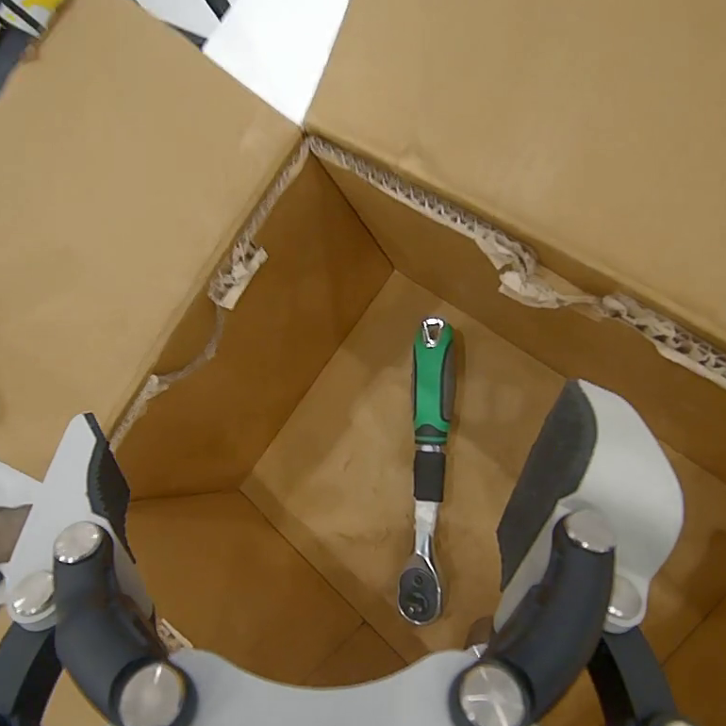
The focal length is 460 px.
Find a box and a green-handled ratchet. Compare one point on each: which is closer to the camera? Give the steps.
Box: pixel (640, 128), depth: about 14.2 cm
Green-handled ratchet: pixel (435, 373), depth: about 30.6 cm
Depths: 14.2 < 30.6
Answer: box
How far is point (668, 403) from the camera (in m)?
0.20
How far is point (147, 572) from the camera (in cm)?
23.4
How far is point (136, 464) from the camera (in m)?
0.26
